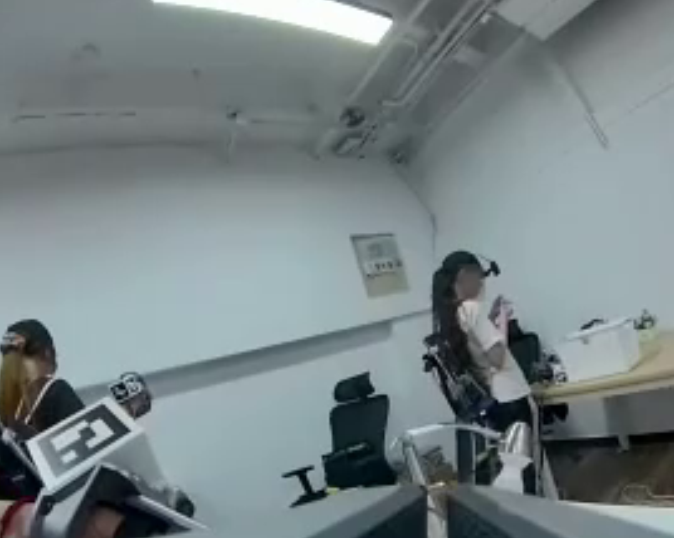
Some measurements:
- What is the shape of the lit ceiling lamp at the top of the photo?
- A long rectangle
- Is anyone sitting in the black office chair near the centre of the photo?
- No, the chair is empty.
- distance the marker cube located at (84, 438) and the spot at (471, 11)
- Around 9.5 feet, point to point.
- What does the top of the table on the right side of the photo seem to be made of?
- The tabletop seems to be made of wood.
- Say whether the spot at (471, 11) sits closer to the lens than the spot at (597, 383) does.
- No.
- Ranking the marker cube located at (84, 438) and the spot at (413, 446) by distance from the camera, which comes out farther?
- Looks like the spot at (413, 446).
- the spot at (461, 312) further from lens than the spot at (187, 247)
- No.
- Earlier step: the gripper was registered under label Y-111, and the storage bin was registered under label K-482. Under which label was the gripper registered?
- Y-111
